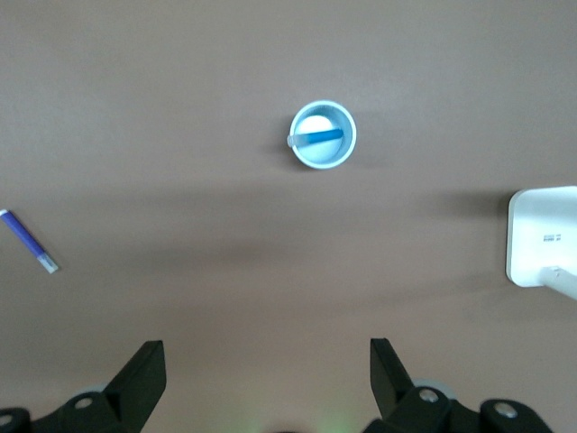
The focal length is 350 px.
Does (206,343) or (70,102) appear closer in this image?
(70,102)

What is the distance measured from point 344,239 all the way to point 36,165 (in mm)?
537

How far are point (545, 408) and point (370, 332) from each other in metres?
0.38

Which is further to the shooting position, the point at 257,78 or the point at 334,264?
the point at 334,264

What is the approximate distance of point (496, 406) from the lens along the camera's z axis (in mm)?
97

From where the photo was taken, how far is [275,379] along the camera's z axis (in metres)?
0.66

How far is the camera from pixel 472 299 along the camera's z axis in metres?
0.62

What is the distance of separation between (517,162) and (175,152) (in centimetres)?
56.1

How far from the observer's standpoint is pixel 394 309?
0.62 meters

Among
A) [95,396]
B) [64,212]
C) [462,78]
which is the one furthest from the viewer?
[64,212]

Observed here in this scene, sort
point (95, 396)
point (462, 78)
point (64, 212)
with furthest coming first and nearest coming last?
point (64, 212) → point (462, 78) → point (95, 396)

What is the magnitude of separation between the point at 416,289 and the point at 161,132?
1.676 ft

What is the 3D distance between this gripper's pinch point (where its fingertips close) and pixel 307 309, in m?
0.48

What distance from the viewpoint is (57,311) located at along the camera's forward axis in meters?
0.64

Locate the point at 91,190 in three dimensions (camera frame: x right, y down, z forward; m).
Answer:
(-0.339, -0.046, 0.590)

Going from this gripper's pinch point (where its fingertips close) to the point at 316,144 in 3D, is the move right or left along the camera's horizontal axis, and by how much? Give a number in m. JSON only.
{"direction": "right", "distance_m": 0.052}

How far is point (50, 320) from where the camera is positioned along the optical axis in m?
0.64

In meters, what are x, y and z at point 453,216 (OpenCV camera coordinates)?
(0.276, -0.003, 0.587)

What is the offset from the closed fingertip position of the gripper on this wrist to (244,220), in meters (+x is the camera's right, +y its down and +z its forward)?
(-0.067, -0.055, 0.432)

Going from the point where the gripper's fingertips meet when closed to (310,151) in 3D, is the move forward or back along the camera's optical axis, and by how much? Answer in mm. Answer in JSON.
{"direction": "forward", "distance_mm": 383}

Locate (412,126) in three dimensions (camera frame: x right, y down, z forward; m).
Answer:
(0.195, -0.146, 0.558)

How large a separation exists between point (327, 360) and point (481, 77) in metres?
0.55

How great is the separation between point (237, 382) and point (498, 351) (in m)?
0.49

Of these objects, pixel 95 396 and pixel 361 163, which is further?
pixel 361 163

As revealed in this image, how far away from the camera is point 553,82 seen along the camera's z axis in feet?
1.77

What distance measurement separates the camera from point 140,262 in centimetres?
61.6

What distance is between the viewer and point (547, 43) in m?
0.53
